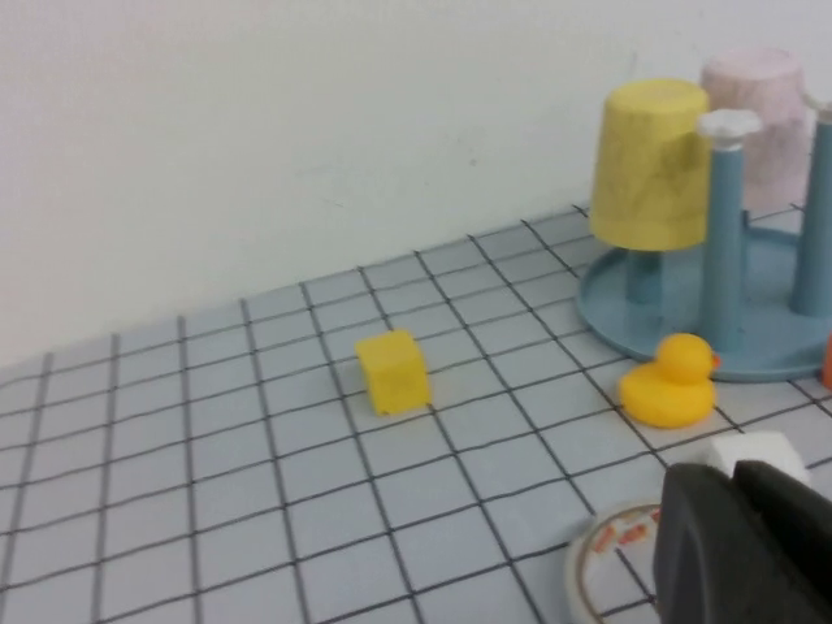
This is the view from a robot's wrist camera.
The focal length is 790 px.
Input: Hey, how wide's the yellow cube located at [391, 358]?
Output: 4 cm
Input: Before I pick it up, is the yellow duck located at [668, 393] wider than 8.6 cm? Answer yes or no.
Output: No
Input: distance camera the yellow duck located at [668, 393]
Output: 42 cm
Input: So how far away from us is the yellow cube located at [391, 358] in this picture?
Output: 47 cm
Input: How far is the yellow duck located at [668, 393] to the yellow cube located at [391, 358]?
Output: 16 cm
